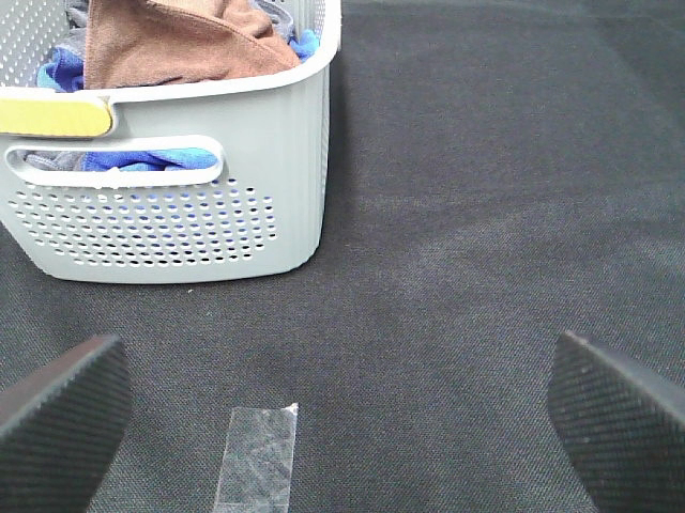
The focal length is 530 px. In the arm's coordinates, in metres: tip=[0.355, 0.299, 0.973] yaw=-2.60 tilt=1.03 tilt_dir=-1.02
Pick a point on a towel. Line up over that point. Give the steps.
Towel: at (181, 44)
Where the gripper would land: below the picture
Offset right in the picture ~ -0.140 m
Offset up in the picture ~ 0.371 m
Picture right, in the arm's axes = (cos(yaw), sin(yaw)) = (cos(-2.60), sin(-2.60)) = (-0.857, -0.516)
Picture up, in the arm's axes = (-sin(yaw), cos(yaw)) = (0.516, -0.857)
Move = offset right * picture right + offset up * picture up = -0.140 * (-0.857, -0.516) + 0.371 * (0.516, -0.857) = (0.311, -0.246) m
New position = tip + move = (0.355, 0.299) + (0.311, -0.246) = (0.666, 0.053) m
Length of the move = sqrt(0.311**2 + (-0.246)**2) = 0.397 m
Lined up before the move (within 0.02 m)? 0.397 >= 0.02, so no
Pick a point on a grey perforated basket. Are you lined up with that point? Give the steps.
Grey perforated basket: at (172, 230)
Where the gripper would land: below the picture
Offset right in the picture ~ -0.111 m
Offset up in the picture ~ 0.171 m
Picture right, in the arm's axes = (cos(yaw), sin(yaw)) = (cos(-2.60), sin(-2.60)) = (-0.857, -0.516)
Picture up, in the arm's axes = (-sin(yaw), cos(yaw)) = (0.516, -0.857)
Move = offset right * picture right + offset up * picture up = -0.111 * (-0.857, -0.516) + 0.171 * (0.516, -0.857) = (0.183, -0.089) m
New position = tip + move = (0.355, 0.299) + (0.183, -0.089) = (0.538, 0.210) m
Length of the move = sqrt(0.183**2 + (-0.089)**2) = 0.203 m
Lined up (within 0.02 m)? 0.203 >= 0.02, so no
